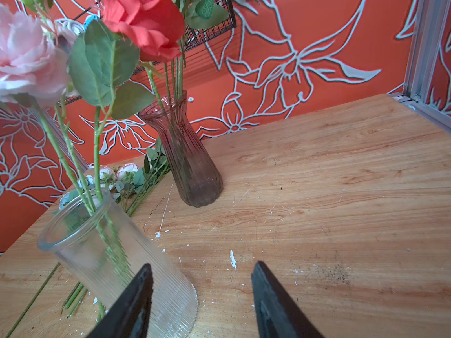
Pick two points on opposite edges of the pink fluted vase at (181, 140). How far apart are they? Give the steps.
Physical span ≈ 20.8 cm
Edge pixels: (164, 107), (213, 201)
Span in the image = √((213 - 164)² + (201 - 107)²) = 106 px
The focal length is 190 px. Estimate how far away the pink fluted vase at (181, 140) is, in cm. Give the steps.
Depth = focal length × physical span / span in the image = 190 × 20.8 / 106 = 37.3 cm
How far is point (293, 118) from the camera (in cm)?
56.3
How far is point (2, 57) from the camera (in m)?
0.123
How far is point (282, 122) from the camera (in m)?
0.570
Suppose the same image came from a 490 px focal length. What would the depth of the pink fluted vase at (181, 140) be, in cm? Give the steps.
Depth = focal length × physical span / span in the image = 490 × 20.8 / 106 = 96.2 cm
